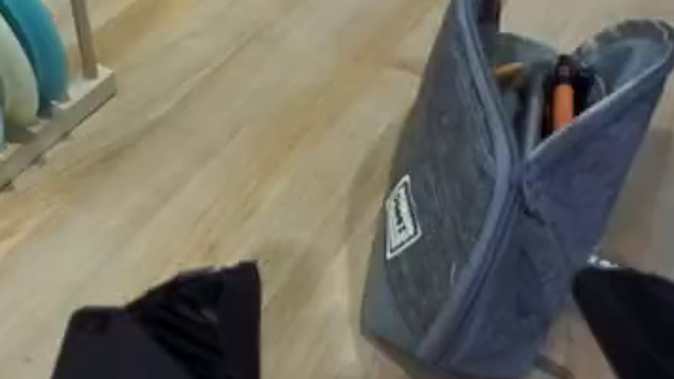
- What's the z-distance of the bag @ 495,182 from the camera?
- Close to 27.0 cm.
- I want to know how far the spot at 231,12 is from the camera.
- Its depth is about 49.6 cm.
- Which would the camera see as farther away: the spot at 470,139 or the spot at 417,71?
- The farther one is the spot at 417,71.
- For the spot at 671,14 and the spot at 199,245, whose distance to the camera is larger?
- The more distant is the spot at 671,14.
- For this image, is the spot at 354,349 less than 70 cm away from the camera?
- Yes
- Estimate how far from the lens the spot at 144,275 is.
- 32.2 cm from the camera.
